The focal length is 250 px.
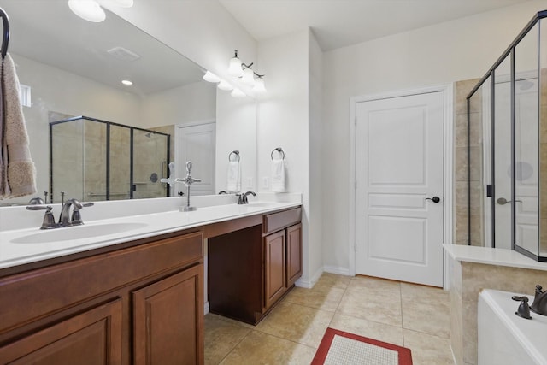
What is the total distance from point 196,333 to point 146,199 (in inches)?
33.5

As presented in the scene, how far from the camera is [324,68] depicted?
3.04m

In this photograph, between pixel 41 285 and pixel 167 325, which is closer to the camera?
pixel 41 285

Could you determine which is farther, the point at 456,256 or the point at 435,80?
the point at 435,80

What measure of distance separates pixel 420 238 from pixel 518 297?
5.07ft

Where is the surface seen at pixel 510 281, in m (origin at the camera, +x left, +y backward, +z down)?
(-1.16, -1.22, 0.49)

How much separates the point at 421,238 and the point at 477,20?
2.18 meters

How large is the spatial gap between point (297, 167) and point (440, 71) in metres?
1.73

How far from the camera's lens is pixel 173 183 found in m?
1.78

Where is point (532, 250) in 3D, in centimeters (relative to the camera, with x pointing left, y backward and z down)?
(-136, -131, 35)

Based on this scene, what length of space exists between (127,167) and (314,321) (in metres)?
1.68

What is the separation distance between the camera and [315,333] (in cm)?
171

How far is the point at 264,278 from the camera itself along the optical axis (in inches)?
70.9

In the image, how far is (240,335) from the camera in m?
1.70

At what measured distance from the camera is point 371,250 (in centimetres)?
280

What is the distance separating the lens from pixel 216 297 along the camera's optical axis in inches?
77.9

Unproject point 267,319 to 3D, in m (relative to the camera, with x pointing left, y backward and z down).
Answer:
(0.04, -1.90, 1.04)

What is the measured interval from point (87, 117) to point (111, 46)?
0.46 metres

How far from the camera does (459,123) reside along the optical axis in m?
2.41

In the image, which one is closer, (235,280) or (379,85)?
(235,280)

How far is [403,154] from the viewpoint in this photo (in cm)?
265

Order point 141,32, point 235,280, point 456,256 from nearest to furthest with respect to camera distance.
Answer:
point 456,256, point 141,32, point 235,280

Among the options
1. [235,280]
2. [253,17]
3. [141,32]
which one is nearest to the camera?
[141,32]
